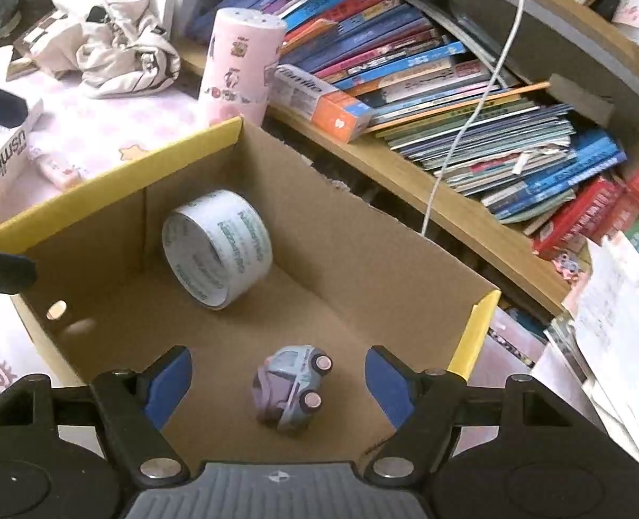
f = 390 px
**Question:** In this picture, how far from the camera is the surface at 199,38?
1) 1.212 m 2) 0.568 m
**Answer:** 2

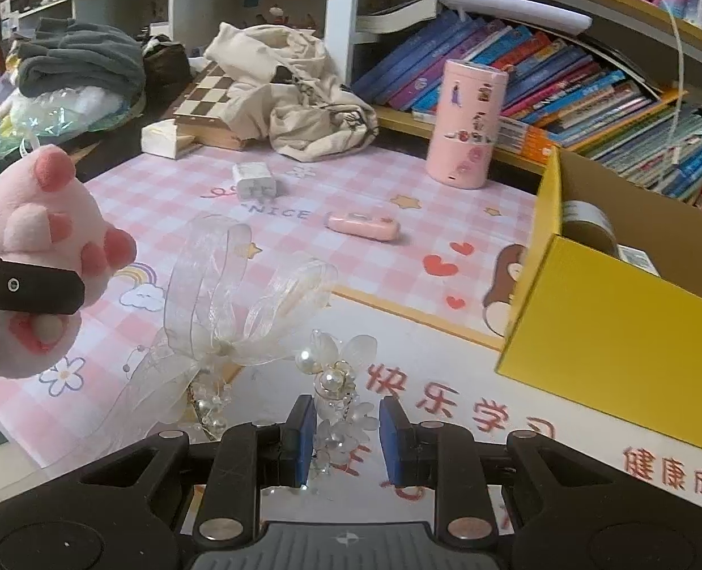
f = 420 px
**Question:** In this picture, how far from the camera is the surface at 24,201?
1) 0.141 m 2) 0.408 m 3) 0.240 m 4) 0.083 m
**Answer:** 1

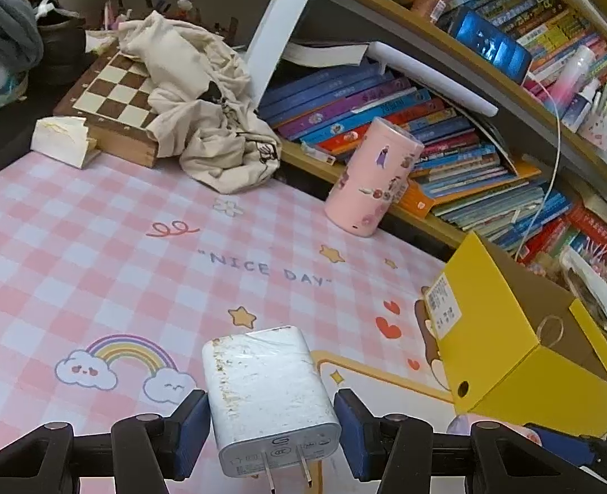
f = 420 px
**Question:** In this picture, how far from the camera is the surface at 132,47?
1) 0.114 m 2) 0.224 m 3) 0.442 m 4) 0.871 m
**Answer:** 3

